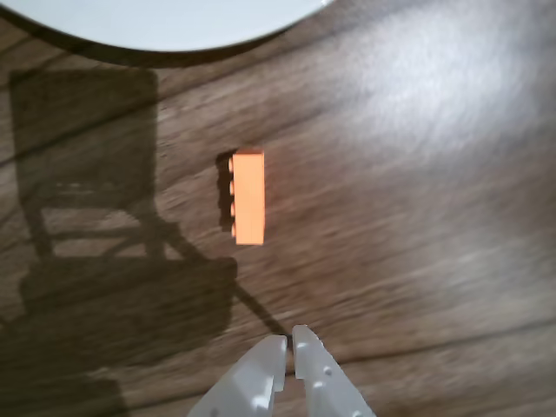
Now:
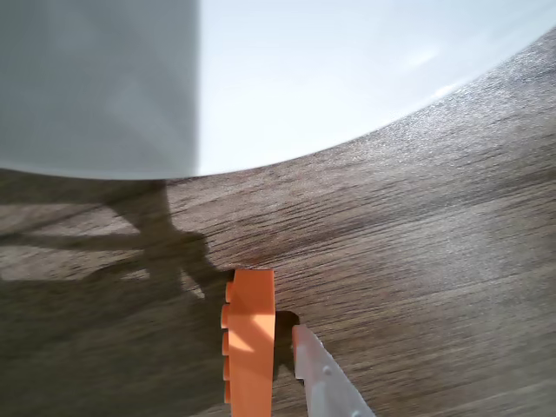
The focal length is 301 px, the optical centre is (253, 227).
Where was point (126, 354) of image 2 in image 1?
[152, 240]
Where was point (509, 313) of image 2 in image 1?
[446, 191]
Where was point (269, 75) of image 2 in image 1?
out of view
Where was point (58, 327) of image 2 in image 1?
[102, 217]
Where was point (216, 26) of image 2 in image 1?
out of view
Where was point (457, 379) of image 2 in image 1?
[413, 255]
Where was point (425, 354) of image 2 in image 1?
[383, 232]
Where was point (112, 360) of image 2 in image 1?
[141, 245]
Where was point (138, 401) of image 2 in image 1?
[160, 285]
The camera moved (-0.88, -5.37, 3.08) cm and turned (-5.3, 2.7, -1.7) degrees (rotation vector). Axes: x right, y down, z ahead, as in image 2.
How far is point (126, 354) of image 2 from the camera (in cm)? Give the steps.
Same point in image 1: (152, 240)
Lens distortion: small
Corrected for the turn = (152, 240) rotated by (5.3, -2.7, 1.7) degrees = (136, 209)
Disparity in y = 209 − 354 = -145 px
Pixels from centre = 209 − 227 = -18 px
Depth = (focal length × move down − pixels from centre × move ahead) / disparity = (301 × (-5.37) − (-18) × 3.08) / (-145) = (-1616.37 − (-55.44)) / (-145) = -1560.93 / (-145) = 10.8 cm
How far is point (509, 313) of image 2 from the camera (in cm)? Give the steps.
Same point in image 1: (446, 191)
Lens distortion: small
Corrected for the turn = (446, 191) rotated by (5.3, -2.7, 1.7) degrees = (430, 169)
Disparity in y = 169 − 313 = -144 px
Pixels from centre = 169 − 227 = -58 px
Depth = (focal length × move down − pixels from centre × move ahead) / disparity = (301 × (-5.37) − (-58) × 3.08) / (-144) = (-1616.37 − (-178.64)) / (-144) = -1437.73 / (-144) = 10.0 cm
